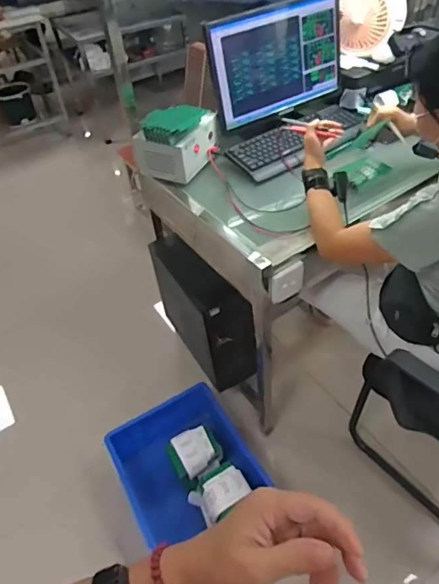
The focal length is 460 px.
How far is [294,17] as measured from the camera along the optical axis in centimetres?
121.7

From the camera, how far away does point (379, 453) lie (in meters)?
1.42

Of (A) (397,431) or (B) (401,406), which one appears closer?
(B) (401,406)

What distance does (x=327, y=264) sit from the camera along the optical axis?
113.5 centimetres

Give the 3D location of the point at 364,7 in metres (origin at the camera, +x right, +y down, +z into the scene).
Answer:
(0.437, -0.860, 1.336)

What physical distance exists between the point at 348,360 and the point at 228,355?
1.430 feet

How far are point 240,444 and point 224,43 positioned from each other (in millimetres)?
1200

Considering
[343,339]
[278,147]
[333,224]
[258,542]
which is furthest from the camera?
[343,339]

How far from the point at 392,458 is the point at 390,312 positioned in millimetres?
556

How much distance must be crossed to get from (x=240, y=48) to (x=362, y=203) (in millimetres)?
531

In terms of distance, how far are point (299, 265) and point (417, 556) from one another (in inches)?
35.18

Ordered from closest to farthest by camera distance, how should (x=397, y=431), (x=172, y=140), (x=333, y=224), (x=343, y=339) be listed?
(x=333, y=224) < (x=172, y=140) < (x=397, y=431) < (x=343, y=339)

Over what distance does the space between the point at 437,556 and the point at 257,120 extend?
1305mm

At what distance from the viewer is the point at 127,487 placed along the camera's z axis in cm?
136.9

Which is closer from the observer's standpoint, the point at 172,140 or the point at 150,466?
the point at 172,140

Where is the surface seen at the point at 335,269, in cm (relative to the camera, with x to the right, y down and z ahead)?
(29.7, -5.8, 116.4)

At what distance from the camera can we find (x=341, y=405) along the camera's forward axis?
5.127ft

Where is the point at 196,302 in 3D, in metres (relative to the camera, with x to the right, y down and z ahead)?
(-0.069, 0.031, 1.391)

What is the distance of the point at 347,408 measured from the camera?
1553 mm

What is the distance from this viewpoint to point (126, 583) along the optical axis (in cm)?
36.1

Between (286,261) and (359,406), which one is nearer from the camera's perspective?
(286,261)

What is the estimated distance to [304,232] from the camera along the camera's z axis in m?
1.06

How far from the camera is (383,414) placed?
142.7cm
